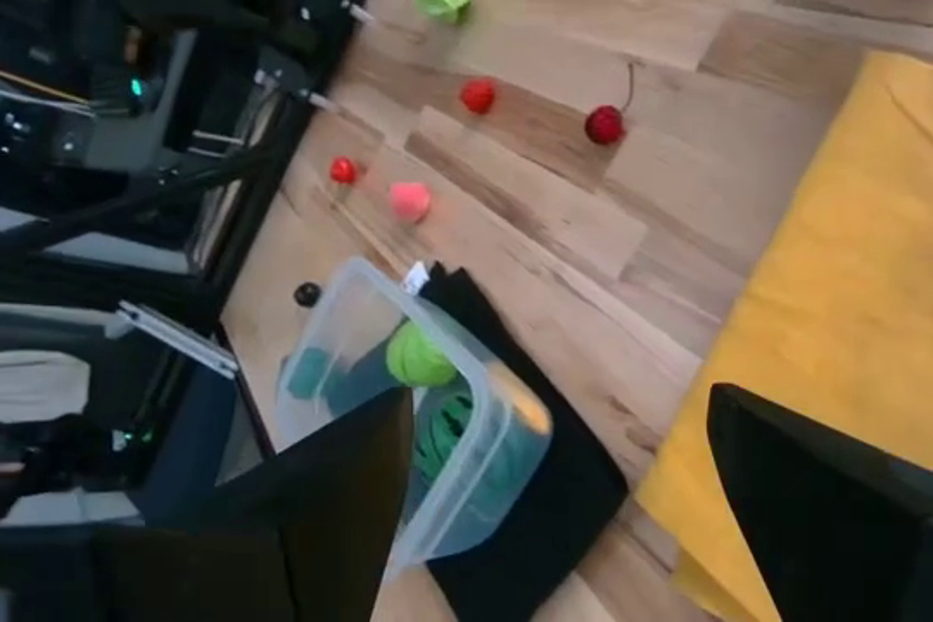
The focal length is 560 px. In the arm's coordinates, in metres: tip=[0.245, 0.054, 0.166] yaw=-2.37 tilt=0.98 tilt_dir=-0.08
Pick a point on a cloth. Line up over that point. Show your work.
Cloth: pixel (890, 336)
Spot straight below the gripper: (841, 453)
Error right in the image ≈ 0.028 m
Error up in the image ≈ 0.043 m
Image right, in the arm's axes = (cos(yaw), sin(yaw)) = (cos(-2.37), sin(-2.37)) = (-0.717, -0.697)
Image up, in the arm's axes = (-sin(yaw), cos(yaw)) = (0.697, -0.717)
Move = error right · image right + error up · image up = 0.028 · (-0.717, -0.697) + 0.043 · (0.697, -0.717) = (0.010, -0.050) m
Target = tip + move = (0.245, 0.054) + (0.010, -0.050) = (0.255, 0.004) m
Distance to move = √(0.010² + (-0.050)²) = 0.051 m
Lined up before the move (within 0.02 m)? 0.051 ≥ 0.02, so no
